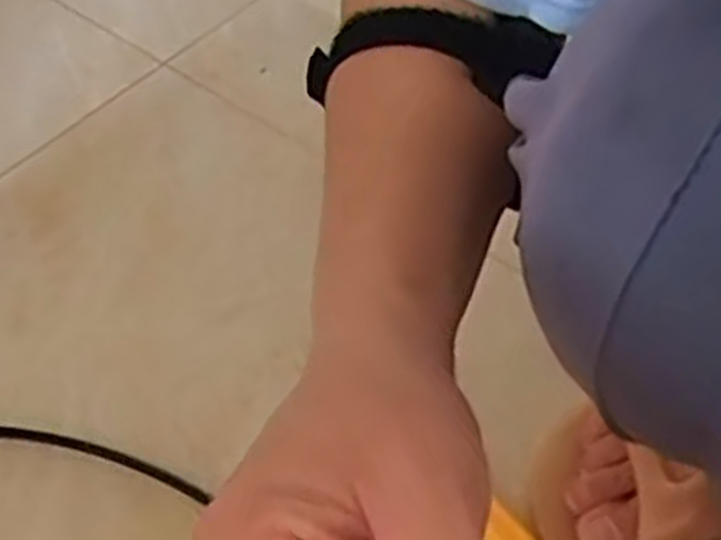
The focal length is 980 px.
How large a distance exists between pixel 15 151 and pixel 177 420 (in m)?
0.242

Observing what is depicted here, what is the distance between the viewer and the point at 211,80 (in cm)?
69.8

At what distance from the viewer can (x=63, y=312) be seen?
1.845 feet

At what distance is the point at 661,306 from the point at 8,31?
0.647 m

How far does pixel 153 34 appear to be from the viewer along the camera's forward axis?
28.44 inches

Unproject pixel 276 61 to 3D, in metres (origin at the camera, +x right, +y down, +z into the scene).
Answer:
(-0.061, -0.151, 0.703)

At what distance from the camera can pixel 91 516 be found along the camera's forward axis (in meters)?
0.485

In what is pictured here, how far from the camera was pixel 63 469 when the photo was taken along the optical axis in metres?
0.499

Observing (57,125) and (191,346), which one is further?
(57,125)

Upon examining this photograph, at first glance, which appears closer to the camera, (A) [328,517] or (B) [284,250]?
(A) [328,517]

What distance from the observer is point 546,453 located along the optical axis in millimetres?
516

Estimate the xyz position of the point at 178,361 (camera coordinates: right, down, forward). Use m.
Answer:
(-0.102, 0.051, 0.544)

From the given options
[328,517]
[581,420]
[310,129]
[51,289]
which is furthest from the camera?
[310,129]

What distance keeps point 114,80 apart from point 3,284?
0.190 metres

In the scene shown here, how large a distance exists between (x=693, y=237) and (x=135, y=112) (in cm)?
54.7

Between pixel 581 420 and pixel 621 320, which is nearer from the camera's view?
pixel 621 320

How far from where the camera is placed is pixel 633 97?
19.9cm

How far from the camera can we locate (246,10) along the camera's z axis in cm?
74.7

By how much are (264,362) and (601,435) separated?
181mm

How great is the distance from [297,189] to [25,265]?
0.177m

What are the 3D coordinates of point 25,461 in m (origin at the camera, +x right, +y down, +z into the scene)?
(-0.174, 0.100, 0.499)

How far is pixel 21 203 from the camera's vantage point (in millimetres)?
618

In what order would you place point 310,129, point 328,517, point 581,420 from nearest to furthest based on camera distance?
1. point 328,517
2. point 581,420
3. point 310,129
